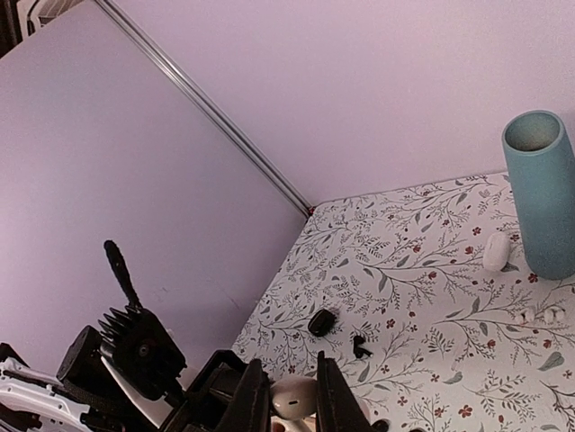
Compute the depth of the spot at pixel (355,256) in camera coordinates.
0.636 m

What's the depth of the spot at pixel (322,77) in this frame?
0.560 m

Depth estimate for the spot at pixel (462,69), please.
0.393 m

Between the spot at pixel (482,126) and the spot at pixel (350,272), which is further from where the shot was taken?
the spot at pixel (350,272)

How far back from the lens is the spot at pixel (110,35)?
0.635 m

